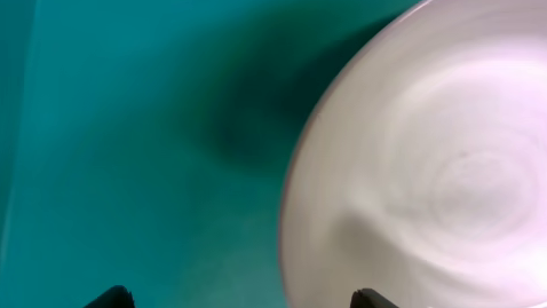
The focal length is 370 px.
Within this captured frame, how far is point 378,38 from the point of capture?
11.9 centimetres

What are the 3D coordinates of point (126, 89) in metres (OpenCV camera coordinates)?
(-0.058, -0.025, 0.142)

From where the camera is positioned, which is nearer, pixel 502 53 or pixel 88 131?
pixel 502 53

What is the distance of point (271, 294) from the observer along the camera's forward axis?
0.490 feet

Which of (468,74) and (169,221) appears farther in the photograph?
(169,221)

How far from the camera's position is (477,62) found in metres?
0.123

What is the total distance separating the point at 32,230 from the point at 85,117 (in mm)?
62

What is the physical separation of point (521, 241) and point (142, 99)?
0.477 ft

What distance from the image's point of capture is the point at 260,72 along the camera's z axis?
134 millimetres

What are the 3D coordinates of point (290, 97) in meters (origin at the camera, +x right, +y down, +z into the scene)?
(0.005, -0.020, 0.134)

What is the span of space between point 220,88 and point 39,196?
0.097m

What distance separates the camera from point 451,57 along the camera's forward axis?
123 millimetres

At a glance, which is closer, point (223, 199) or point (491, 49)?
point (491, 49)

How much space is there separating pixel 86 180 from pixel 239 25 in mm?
90

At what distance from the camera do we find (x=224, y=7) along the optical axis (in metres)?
0.132

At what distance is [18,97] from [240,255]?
0.114m

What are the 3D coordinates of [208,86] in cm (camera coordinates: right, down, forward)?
(-2.4, -2.5, 13.8)

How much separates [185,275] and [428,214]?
0.322ft

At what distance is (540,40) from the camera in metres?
0.120

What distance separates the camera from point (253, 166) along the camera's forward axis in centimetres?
14.1

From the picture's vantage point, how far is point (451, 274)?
0.453 ft
